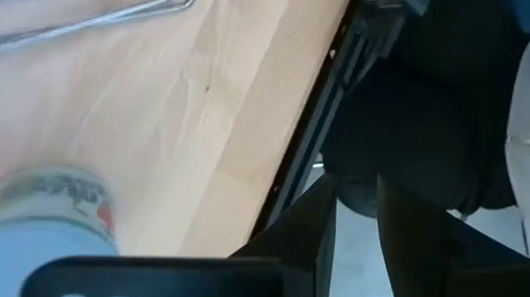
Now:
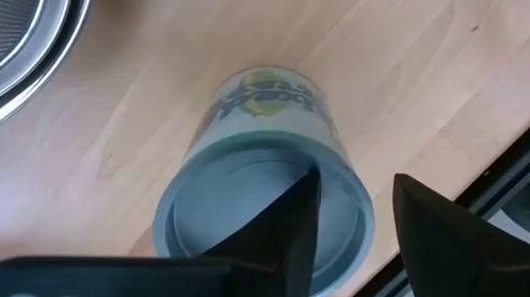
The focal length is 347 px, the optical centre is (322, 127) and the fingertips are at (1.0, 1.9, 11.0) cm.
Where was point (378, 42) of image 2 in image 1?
[130, 119]
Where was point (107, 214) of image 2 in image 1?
out of view
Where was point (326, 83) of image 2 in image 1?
[96, 164]
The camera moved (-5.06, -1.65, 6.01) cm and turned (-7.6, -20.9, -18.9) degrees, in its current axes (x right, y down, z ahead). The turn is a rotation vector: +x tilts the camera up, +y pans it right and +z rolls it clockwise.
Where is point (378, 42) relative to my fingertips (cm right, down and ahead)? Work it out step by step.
Same point in image 1: (130, 119)
Lens distortion: small
Without the rotation = (130, 119) rotated by (7.6, 20.9, 18.9) degrees = (287, 40)
Disparity in x = 287 - 378 = -91 px
Pixels from centre = 287 - 322 = -35 px
Depth = (focal length * move right - pixels from centre * move ahead) / disparity = (347 * (-5.06) - (-35) * 6.01) / (-91) = (-1755.82 - (-210.35)) / (-91) = -1545.47 / (-91) = 17.0 cm
Right of the camera = (x - centre x) * depth / focal length = (378 - 322) * 17.0 / 347 = 2.7 cm
Down from the camera = (y - centre y) * depth / focal length = (42 - 127) * 17.0 / 347 = -4.2 cm
Offset = (right, down, depth) - fingertips = (2.7, -4.2, 17.0) - (1.0, 1.9, 11.0) = (1.7, -6.1, 6.0) cm
Between the fingers? no
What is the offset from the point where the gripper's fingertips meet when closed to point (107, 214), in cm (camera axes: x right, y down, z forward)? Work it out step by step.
Same point in image 1: out of view, so can't triangulate
Estimated depth ≈ 18.5 cm
Right of the camera ≈ -11.6 cm
Down from the camera ≈ 4.7 cm
Offset = (right, down, depth) - fingertips = (-11.6, 4.7, 18.5) - (1.0, 1.9, 11.0) = (-12.6, 2.8, 7.5) cm
Between the fingers? no
